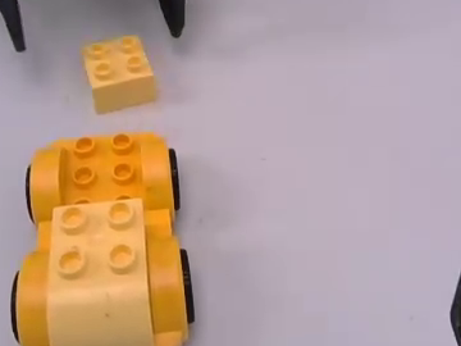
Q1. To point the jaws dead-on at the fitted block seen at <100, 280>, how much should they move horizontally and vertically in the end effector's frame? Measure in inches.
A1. You'd move 1.4 inches left and 1.8 inches down.

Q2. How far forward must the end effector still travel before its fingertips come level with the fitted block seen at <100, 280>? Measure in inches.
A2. 2.0 inches along the approach axis.

